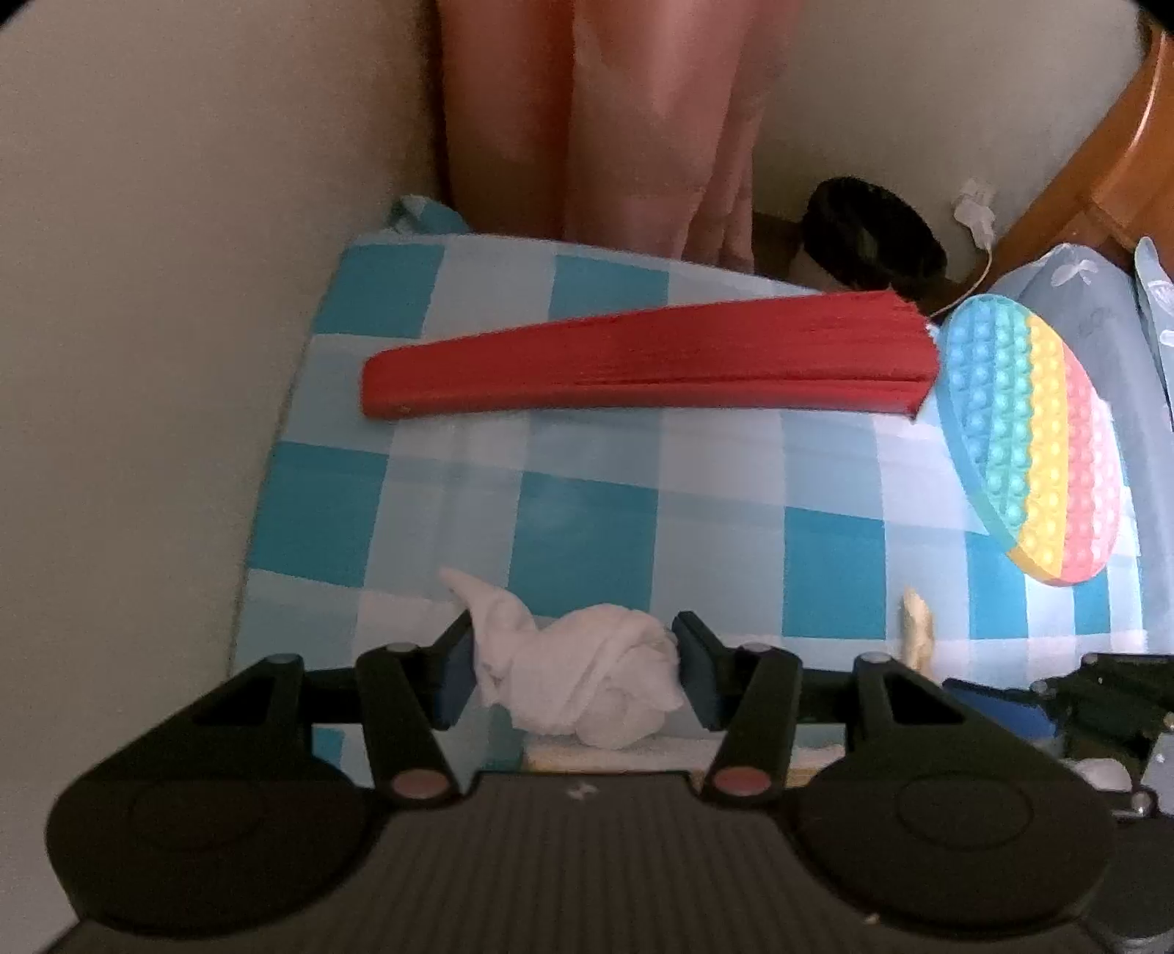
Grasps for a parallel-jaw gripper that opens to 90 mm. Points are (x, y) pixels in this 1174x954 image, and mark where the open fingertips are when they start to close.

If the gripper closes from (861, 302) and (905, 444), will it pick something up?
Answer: No

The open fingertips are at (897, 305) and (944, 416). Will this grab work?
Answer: No

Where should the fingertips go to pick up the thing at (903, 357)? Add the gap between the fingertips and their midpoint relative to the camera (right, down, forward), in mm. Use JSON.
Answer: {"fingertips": [[671, 299], [692, 426]], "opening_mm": 65, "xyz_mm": [43, -57, 230]}

